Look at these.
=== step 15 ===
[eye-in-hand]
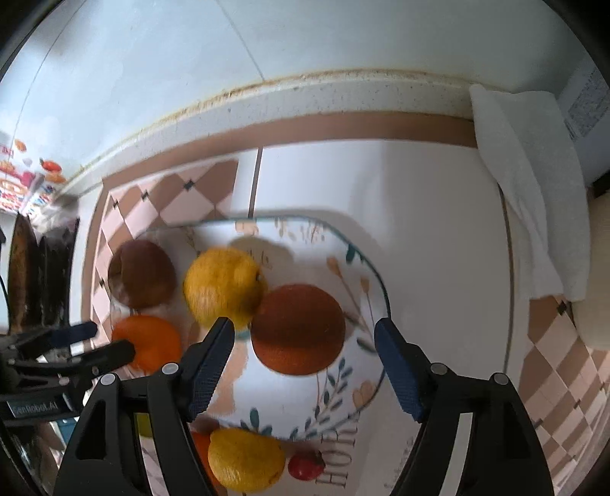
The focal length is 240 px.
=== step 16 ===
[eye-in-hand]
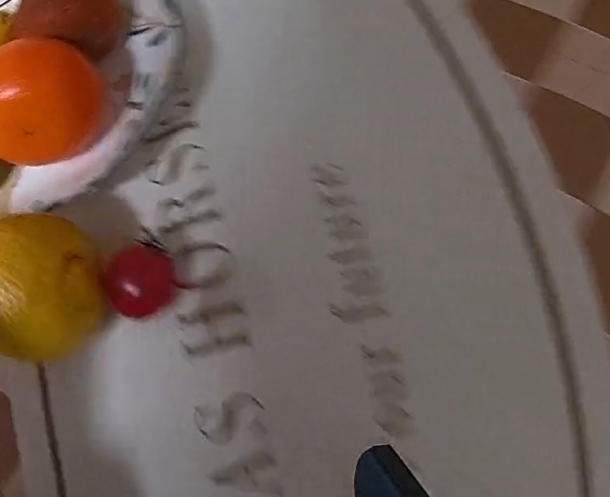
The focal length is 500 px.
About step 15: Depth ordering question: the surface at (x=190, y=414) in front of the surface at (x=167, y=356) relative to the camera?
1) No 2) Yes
2
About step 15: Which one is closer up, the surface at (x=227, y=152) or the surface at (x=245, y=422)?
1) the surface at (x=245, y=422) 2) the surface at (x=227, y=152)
1
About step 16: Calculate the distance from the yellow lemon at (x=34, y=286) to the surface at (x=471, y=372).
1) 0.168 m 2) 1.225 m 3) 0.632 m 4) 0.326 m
1
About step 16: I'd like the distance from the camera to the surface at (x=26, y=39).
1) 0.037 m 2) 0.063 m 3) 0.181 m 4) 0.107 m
3
